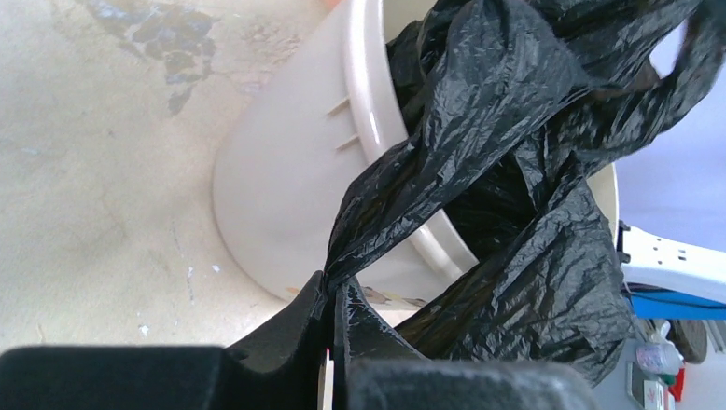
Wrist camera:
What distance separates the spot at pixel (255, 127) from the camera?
Maybe 25.8 cm.
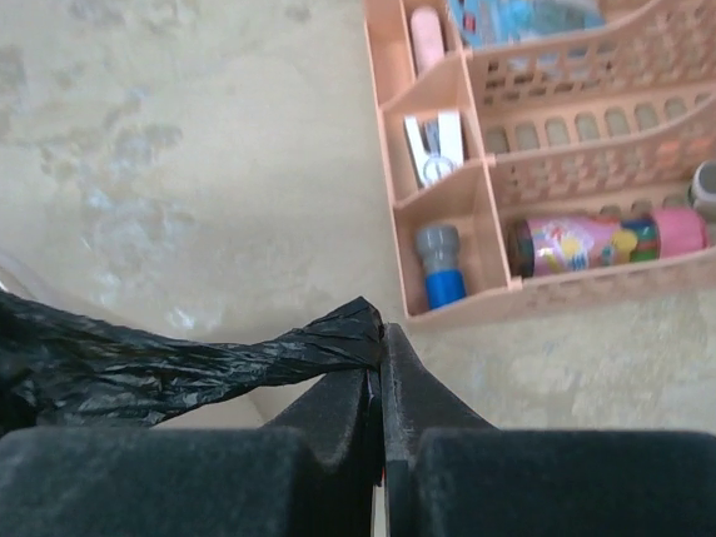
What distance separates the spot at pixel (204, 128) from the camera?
Maybe 46.9 cm.
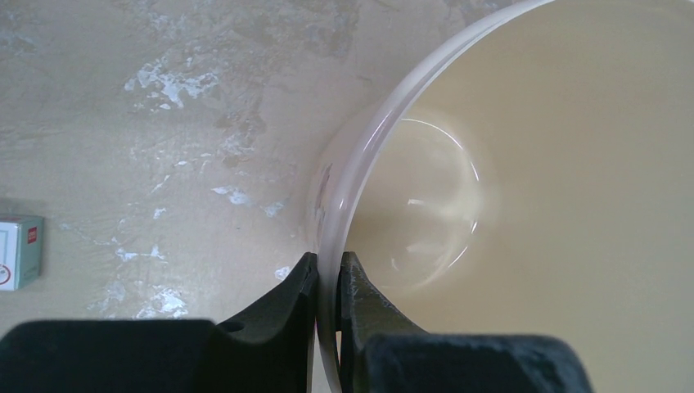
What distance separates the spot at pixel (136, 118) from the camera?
Maybe 31.4 cm.
